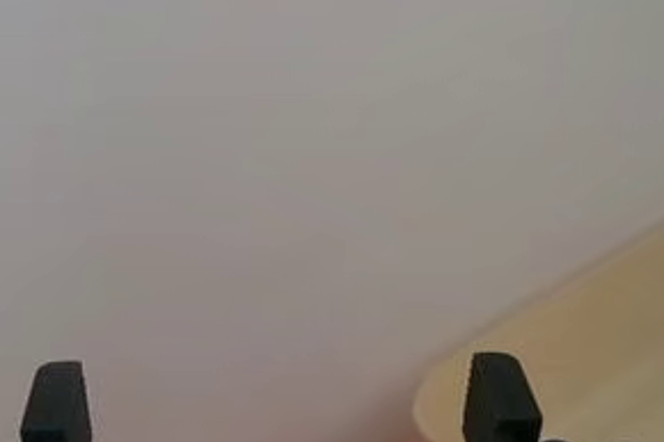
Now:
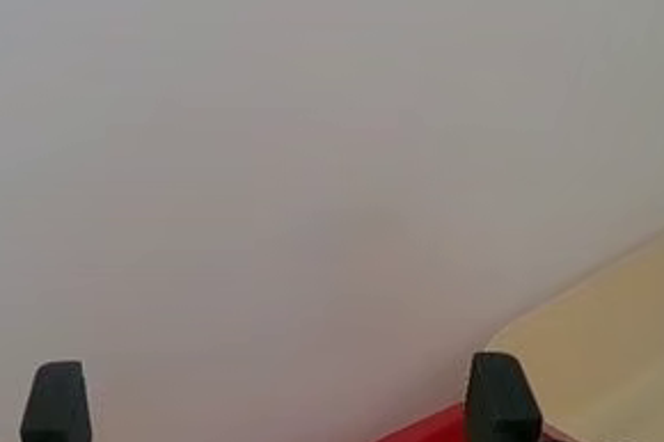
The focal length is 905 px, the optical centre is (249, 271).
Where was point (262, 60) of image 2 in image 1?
[174, 105]
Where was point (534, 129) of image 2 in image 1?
[460, 167]
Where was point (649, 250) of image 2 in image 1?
[580, 284]
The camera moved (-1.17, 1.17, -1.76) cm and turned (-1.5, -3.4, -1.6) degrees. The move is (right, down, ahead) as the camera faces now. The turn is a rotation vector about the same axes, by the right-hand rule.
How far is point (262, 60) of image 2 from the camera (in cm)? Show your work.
In image 1: (174, 105)
Lens distortion: small
With the camera's turn undone = (174, 105) rotated by (1.5, 3.4, 1.6) degrees = (233, 80)
Disparity in x = 233 - 262 = -29 px
Pixels from centre = 233 - 249 = -16 px
Depth = (focal length * move right - pixels from centre * move ahead) / disparity = (905 * (-1.17) - (-16) * (-1.76)) / (-29) = (-1058.85 - 28.16) / (-29) = -1087.01 / (-29) = 37.5 cm
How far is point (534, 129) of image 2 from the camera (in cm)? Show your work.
In image 1: (460, 167)
Lens distortion: small
With the camera's turn undone = (460, 167) rotated by (1.5, 3.4, 1.6) degrees = (522, 148)
Disparity in y = 148 - 129 = 19 px
Pixels from centre = 148 - 271 = -123 px
Depth = (focal length * move down - pixels from centre * move ahead) / disparity = (905 * 1.17 - (-123) * (-1.76)) / 19 = (1058.85 - 216.48) / 19 = 842.37 / 19 = 44.3 cm
